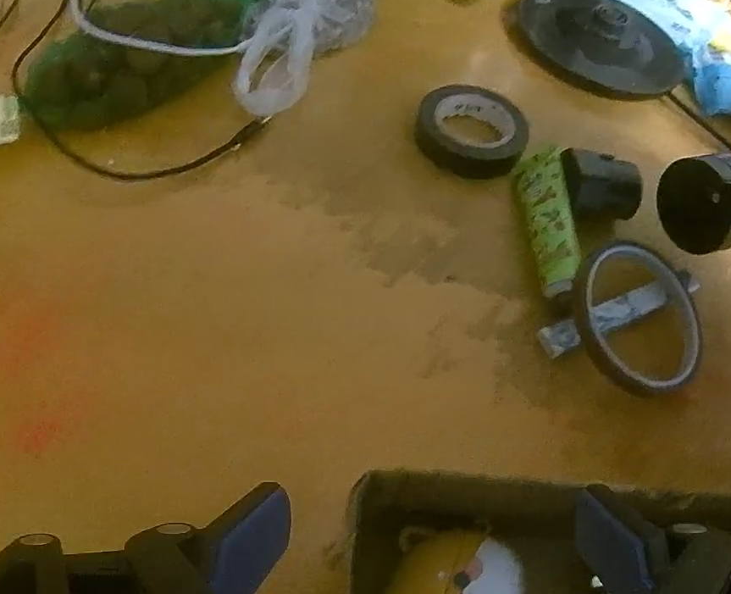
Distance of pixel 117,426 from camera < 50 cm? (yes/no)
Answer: Yes.
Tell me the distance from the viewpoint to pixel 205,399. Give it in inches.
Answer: About 11.5 in.
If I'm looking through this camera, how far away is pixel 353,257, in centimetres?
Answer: About 34.3 cm.
